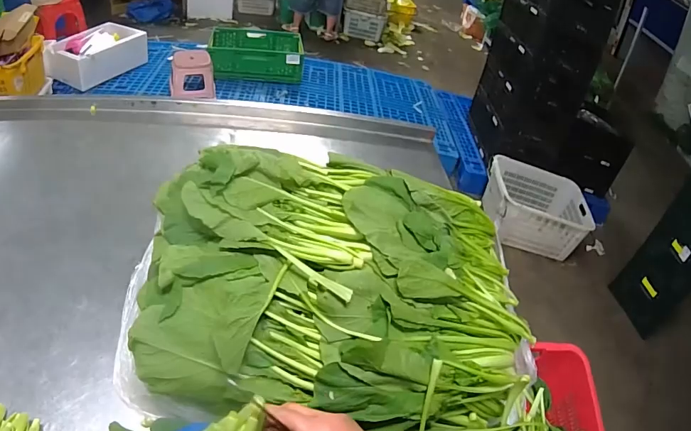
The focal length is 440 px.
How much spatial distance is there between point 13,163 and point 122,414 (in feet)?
2.315

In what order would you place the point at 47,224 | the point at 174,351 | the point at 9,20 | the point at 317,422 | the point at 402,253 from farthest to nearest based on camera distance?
the point at 9,20, the point at 47,224, the point at 402,253, the point at 174,351, the point at 317,422

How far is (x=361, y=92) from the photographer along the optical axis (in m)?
2.875

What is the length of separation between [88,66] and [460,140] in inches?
91.89

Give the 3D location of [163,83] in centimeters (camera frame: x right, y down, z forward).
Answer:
(-111.1, -85.8, 250.4)

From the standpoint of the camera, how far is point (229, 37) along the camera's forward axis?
9.154ft

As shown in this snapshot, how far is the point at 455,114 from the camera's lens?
2936 millimetres

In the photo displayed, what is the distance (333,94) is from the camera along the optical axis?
8.953ft

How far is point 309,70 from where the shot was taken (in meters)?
2.858

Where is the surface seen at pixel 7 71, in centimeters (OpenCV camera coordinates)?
(-156.0, -74.3, 154.4)

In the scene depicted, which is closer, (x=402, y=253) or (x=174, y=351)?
(x=174, y=351)

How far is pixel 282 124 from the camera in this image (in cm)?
112.8

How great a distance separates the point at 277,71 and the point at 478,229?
7.228 feet

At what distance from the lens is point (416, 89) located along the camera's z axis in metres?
3.115

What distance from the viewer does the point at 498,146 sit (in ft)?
7.576

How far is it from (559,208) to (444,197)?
6.869ft

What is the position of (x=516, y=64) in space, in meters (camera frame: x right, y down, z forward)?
(0.977, -0.814, 2.175)

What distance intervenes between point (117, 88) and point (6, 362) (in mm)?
2304

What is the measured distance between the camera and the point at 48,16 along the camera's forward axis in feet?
7.354

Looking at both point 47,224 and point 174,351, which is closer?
point 174,351

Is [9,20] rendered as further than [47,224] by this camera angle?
Yes

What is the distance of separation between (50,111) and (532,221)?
217.5 cm

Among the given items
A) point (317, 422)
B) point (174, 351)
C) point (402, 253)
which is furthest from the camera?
point (402, 253)
